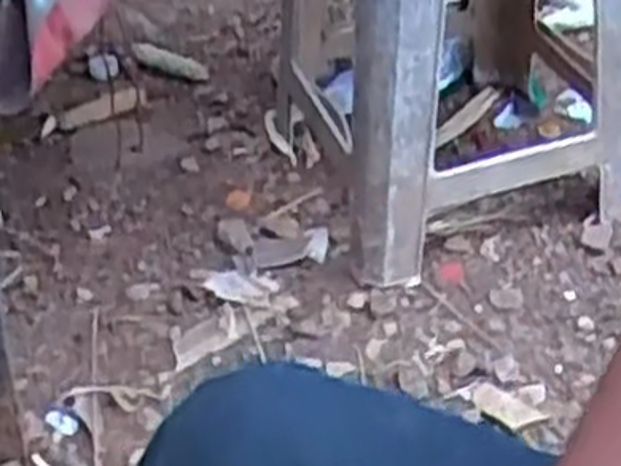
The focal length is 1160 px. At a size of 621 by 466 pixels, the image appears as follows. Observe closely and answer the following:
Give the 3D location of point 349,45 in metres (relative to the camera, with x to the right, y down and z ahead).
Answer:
(0.054, -0.259, 1.593)

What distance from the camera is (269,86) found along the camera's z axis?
171.7 cm

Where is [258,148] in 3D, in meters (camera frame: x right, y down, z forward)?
(-0.069, -0.114, 1.578)

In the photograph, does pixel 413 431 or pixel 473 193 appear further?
pixel 473 193

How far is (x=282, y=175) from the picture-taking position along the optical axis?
1.518 meters

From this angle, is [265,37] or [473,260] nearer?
[473,260]

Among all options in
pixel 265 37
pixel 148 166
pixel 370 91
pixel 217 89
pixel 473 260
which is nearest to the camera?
pixel 370 91

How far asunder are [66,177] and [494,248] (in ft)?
1.789

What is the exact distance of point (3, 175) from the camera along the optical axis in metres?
1.498

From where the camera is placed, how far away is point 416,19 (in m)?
1.133

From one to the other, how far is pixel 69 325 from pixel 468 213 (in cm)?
47.3

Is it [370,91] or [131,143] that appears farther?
[131,143]

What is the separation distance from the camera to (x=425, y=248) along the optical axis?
1346 mm

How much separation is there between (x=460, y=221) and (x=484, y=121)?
0.843ft

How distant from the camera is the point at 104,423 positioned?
117.5cm

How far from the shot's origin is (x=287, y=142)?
5.043 ft

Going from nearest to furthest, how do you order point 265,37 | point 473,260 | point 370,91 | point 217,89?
point 370,91 → point 473,260 → point 217,89 → point 265,37

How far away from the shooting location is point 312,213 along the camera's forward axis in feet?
4.668

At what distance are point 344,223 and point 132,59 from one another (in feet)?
1.615

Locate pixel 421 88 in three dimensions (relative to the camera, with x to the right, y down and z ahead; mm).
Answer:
(112, -148, 1170)

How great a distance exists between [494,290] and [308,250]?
22.6 centimetres

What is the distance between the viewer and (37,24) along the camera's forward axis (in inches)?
43.61

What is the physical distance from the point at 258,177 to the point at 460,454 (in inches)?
41.16
